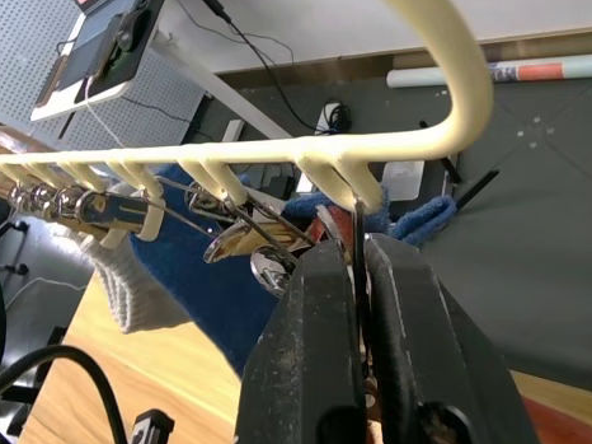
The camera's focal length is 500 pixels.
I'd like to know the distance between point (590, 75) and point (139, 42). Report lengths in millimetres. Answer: Around 937 mm.
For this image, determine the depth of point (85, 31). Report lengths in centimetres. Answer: Around 129.6 cm.
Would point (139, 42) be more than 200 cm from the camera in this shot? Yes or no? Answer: No.
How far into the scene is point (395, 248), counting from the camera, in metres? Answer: Around 0.085 m.
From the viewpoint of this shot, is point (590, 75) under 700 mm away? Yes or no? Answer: No.
